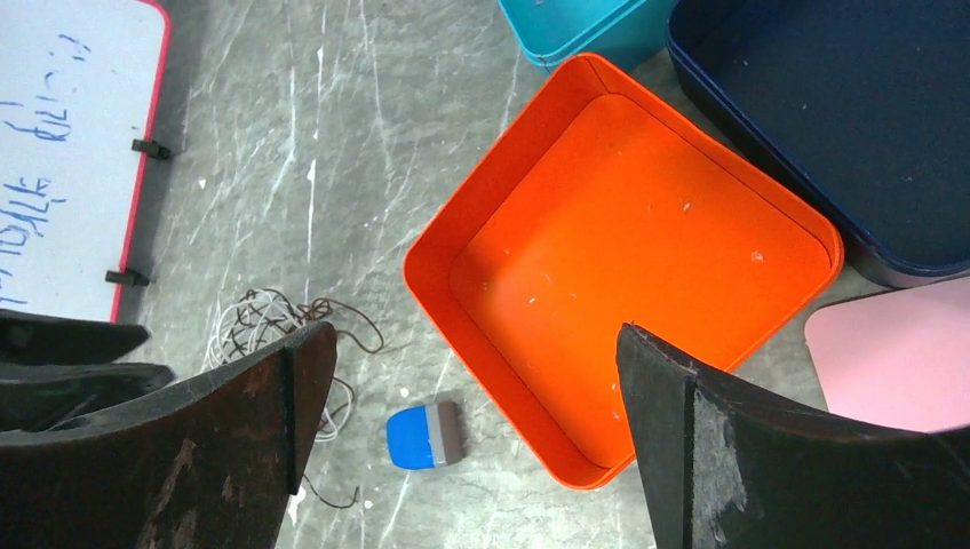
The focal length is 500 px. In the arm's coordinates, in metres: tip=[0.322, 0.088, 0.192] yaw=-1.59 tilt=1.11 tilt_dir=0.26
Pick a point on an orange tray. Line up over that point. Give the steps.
Orange tray: at (611, 223)
Going straight down, the gripper lands at: (626, 345)
Error right in the image: about -0.006 m
Error up in the image: about 0.078 m
Image right, in the arm's axes = (cos(yaw), sin(yaw)) = (cos(-1.59), sin(-1.59)) = (-0.019, -1.000)
Image up, in the arm's axes = (-sin(yaw), cos(yaw)) = (1.000, -0.019)
Move = error right * image right + error up * image up = -0.006 * (-0.019, -1.000) + 0.078 * (1.000, -0.019) = (0.078, 0.005) m
Target = tip + move = (0.322, 0.088) + (0.078, 0.005) = (0.400, 0.093) m
Distance to move = sqrt(0.078^2 + 0.005^2) = 0.078 m
Already lined up (within 0.02 m)? 0.078 >= 0.02, so no
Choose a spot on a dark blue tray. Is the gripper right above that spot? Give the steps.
Dark blue tray: at (826, 80)
Going straight down, the gripper lands at: (626, 345)
Error right in the image: about 0.117 m
Error up in the image: about 0.144 m
Image right, in the arm's axes = (cos(yaw), sin(yaw)) = (cos(-1.59), sin(-1.59)) = (-0.019, -1.000)
Image up, in the arm's axes = (-sin(yaw), cos(yaw)) = (1.000, -0.019)
Move = error right * image right + error up * image up = 0.117 * (-0.019, -1.000) + 0.144 * (1.000, -0.019) = (0.142, -0.120) m
Target = tip + move = (0.322, 0.088) + (0.142, -0.120) = (0.464, -0.032) m
Distance to move = sqrt(0.142^2 + (-0.120)^2) = 0.186 m
Lined up (within 0.02 m)? 0.186 >= 0.02, so no
